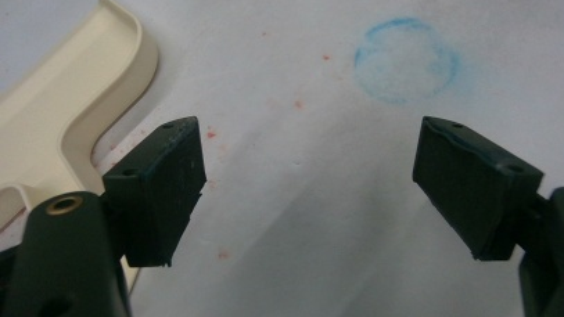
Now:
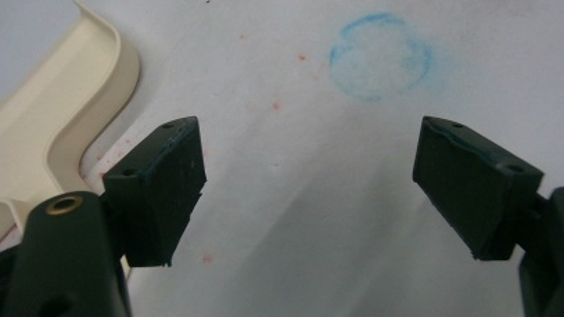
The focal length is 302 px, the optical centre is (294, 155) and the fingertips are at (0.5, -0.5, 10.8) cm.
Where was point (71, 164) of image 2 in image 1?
[83, 152]
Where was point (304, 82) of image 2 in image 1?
[327, 82]
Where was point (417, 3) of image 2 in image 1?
[445, 10]
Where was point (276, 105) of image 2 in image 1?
[298, 104]
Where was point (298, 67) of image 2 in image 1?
[322, 66]
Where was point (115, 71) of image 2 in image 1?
[135, 61]
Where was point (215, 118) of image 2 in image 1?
[234, 113]
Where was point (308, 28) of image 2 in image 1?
[332, 29]
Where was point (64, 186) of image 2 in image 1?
[78, 173]
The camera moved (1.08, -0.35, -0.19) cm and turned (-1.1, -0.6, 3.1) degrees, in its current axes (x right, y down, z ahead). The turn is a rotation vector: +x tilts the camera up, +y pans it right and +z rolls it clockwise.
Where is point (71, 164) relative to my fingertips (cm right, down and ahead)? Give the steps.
Same point in image 1: (83, 152)
Lens distortion: small
With the camera's turn undone = (83, 152) rotated by (1.1, 0.6, -3.1) degrees = (88, 157)
Shift in x = 88 - 71 = 17 px
Pixels from centre = 88 - 294 = -206 px
Depth = (focal length · move right - pixels from centre · move ahead) / shift = (302 · 1.08 - (-206) · (-0.19)) / 17 = (326.16 - 39.14) / 17 = 287.02 / 17 = 16.9 cm
Right of the camera = (x - centre x) · depth / focal length = (71 - 294) · 16.9 / 302 = -12.5 cm
Down from the camera = (y - centre y) · depth / focal length = (164 - 155) · 16.9 / 302 = 0.5 cm
From the fingertips = (right, down, depth) - fingertips = (-12.5, 0.5, 16.9) - (0.5, -0.5, 10.8) = (-13.0, 1.0, 6.1) cm
Between the fingers? no
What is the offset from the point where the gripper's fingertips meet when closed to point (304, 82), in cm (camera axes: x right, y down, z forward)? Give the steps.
Same point in image 1: (327, 82)
Lens distortion: small
With the camera's turn undone = (327, 82) rotated by (1.1, 0.6, -3.1) degrees = (326, 74)
Shift in x = 326 - 304 = 22 px
Pixels from centre = 326 - 294 = 32 px
Depth = (focal length · move right - pixels from centre · move ahead) / shift = (302 · 1.08 - 32 · (-0.19)) / 22 = (326.16 - (-6.08)) / 22 = 332.24 / 22 = 15.1 cm
Right of the camera = (x - centre x) · depth / focal length = (304 - 294) · 15.1 / 302 = 0.5 cm
Down from the camera = (y - centre y) · depth / focal length = (82 - 155) · 15.1 / 302 = -3.6 cm
From the fingertips = (right, down, depth) - fingertips = (0.5, -3.6, 15.1) - (0.5, -0.5, 10.8) = (0.0, -3.1, 4.3) cm
Between the fingers? no
